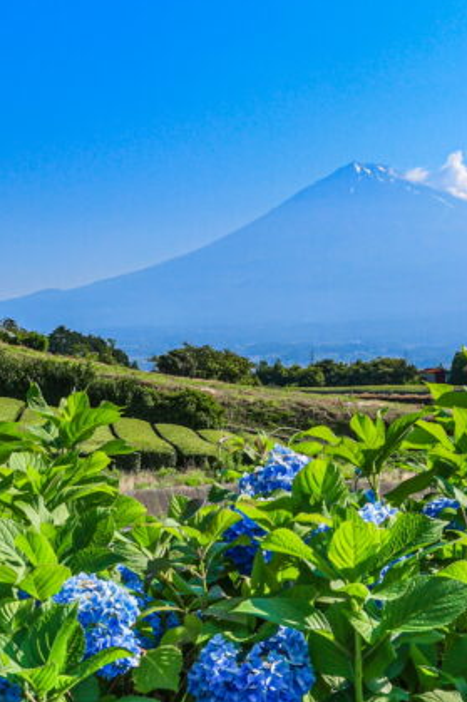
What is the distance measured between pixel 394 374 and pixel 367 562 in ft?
157

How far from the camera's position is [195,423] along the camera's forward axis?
27.9 meters

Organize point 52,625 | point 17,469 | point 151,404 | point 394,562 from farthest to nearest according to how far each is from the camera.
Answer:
point 151,404 → point 17,469 → point 394,562 → point 52,625

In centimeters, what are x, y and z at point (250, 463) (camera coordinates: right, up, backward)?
(4, -32, -262)

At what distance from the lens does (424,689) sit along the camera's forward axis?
1480mm

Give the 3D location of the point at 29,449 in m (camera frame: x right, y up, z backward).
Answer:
(-0.48, -0.23, -2.11)

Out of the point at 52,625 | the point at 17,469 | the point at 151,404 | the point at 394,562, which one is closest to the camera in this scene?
the point at 52,625

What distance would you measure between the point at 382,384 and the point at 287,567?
45.1m

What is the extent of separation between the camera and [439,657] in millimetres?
1583

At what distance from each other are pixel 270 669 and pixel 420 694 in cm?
23

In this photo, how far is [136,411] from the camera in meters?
28.3

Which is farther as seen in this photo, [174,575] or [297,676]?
[174,575]

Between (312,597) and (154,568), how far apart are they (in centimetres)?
48

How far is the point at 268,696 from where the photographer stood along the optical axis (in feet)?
4.45

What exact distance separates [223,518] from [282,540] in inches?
15.3

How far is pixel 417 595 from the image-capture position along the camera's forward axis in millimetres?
1335

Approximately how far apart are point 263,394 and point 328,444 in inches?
1242

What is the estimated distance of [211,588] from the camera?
1779 millimetres

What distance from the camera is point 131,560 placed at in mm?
1681

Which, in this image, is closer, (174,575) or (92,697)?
(92,697)

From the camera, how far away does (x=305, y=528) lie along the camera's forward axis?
1605 millimetres

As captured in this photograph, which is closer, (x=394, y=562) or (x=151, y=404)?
(x=394, y=562)

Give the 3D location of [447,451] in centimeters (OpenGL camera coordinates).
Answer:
(47, -22, -209)
